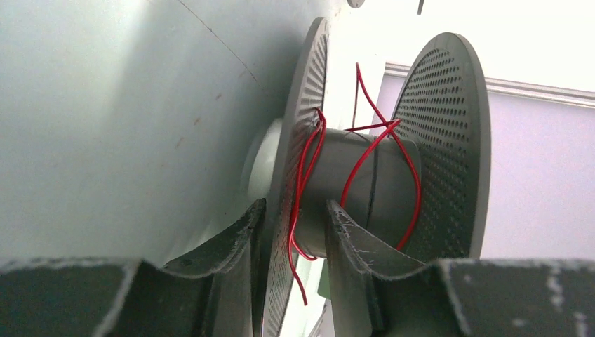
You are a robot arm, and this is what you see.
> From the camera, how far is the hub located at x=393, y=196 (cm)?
Approximately 16.9 centimetres.
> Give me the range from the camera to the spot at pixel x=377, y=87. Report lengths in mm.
The spot at pixel x=377, y=87 sits about 753 millimetres away.
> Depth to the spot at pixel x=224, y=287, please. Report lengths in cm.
Depth: 5.8 centimetres.
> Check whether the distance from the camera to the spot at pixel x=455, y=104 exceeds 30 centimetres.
No.
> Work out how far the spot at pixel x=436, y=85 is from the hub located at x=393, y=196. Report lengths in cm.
About 7.0 centimetres, straight-line.
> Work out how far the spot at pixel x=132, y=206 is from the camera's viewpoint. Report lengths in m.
I'd estimate 0.087 metres.
